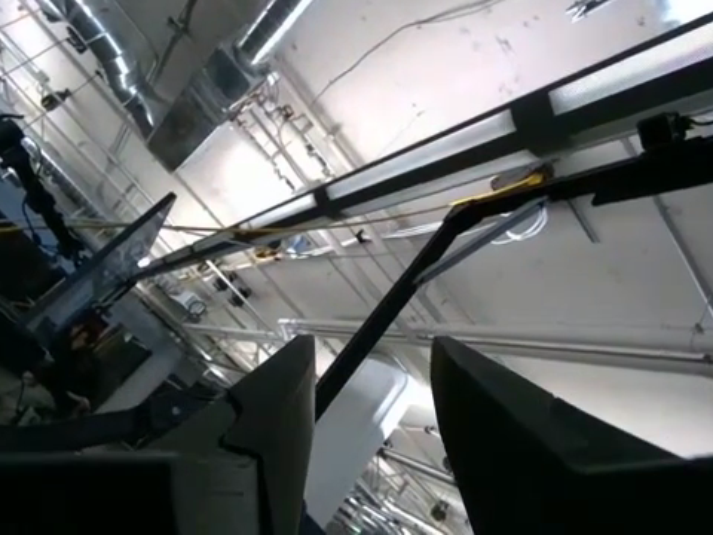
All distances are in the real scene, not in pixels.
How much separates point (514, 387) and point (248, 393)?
43 millimetres

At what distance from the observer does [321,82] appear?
120.00 inches

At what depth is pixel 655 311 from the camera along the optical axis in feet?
9.010

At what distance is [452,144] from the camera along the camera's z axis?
5.988 feet

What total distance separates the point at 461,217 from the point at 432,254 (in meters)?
0.135

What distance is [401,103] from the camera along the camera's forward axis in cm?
279.5

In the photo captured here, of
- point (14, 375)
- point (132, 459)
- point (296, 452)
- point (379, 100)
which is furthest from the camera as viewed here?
point (379, 100)

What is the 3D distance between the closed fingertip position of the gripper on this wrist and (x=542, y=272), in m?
3.207

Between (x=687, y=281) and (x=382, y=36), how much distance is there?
2.024 meters

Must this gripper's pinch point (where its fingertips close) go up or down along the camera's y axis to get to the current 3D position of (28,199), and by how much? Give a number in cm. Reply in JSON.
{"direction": "up", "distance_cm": 19.2}

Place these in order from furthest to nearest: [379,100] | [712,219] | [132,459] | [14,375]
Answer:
[379,100]
[712,219]
[14,375]
[132,459]

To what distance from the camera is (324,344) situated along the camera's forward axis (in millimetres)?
5169

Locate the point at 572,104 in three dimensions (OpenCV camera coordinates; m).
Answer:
(0.594, -0.448, 1.356)

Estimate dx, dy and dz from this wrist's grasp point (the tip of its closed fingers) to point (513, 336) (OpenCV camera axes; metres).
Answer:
(1.100, 0.470, 3.353)

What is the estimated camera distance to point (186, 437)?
0.061 m

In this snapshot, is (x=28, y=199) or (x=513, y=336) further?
(x=513, y=336)

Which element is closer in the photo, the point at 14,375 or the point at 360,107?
the point at 14,375

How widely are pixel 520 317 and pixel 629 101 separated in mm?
2403

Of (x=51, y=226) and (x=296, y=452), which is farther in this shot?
(x=51, y=226)

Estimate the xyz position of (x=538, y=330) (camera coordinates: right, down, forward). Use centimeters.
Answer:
(124.6, 43.5, 336.8)

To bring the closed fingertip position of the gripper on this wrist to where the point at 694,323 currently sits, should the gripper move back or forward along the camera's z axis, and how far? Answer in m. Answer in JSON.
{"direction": "forward", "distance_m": 2.526}

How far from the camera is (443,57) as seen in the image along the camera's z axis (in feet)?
8.091

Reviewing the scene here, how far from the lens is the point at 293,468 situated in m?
0.079

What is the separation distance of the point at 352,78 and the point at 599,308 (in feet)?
6.698

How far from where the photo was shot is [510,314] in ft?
11.503

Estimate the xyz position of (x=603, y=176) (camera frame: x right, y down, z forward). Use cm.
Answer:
(40.4, -14.9, 80.8)

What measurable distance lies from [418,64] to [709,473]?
9.117 ft
